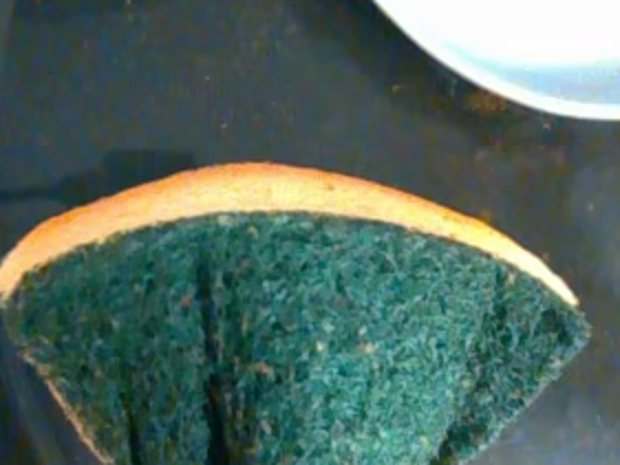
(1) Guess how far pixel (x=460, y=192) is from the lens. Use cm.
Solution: 19.2
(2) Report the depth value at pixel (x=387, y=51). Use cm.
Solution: 18.6
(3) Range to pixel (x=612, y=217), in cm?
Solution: 20.3
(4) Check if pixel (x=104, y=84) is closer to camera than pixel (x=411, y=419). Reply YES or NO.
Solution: NO
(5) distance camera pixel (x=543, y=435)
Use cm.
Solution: 20.2
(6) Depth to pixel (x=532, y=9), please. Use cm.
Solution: 19.0
